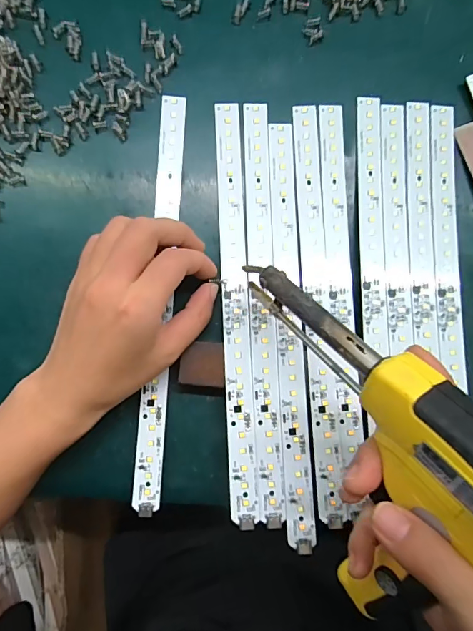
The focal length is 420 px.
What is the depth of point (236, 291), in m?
0.279
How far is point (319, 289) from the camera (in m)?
0.282
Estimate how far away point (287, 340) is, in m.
0.279
